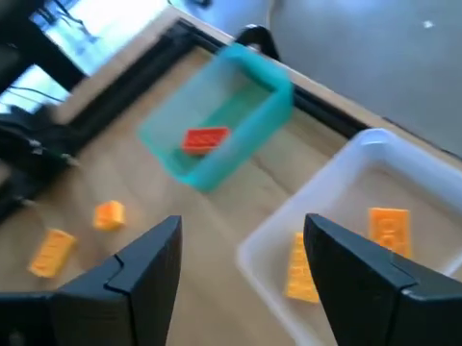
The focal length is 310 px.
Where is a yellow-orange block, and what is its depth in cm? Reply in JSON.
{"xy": [55, 249], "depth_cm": 45.5}
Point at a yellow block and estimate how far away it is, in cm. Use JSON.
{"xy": [109, 220], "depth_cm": 43.5}
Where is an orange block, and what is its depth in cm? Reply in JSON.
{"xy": [389, 220], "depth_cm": 28.9}
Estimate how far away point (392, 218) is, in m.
0.292
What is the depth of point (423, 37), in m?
1.371
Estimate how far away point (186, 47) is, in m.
0.569
